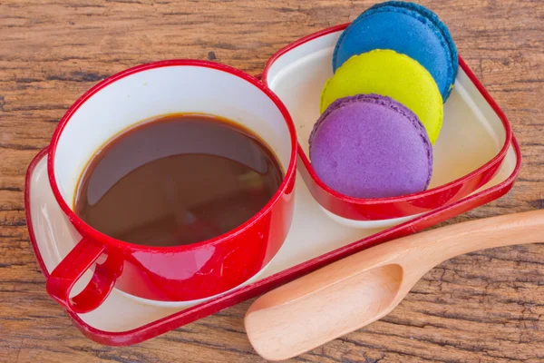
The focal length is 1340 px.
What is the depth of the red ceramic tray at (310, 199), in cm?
49.6
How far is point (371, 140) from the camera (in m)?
0.491
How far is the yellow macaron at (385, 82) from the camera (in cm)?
50.5
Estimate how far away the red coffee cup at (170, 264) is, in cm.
47.6
